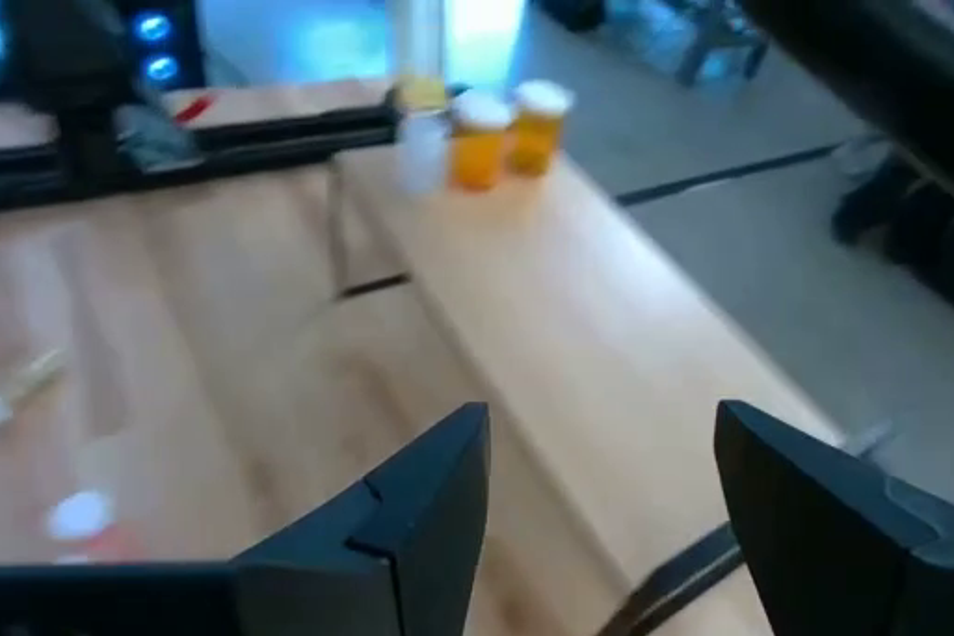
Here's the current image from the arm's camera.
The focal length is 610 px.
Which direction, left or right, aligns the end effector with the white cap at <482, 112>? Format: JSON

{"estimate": "left"}

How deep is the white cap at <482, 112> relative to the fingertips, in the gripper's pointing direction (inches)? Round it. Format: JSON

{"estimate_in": 15}

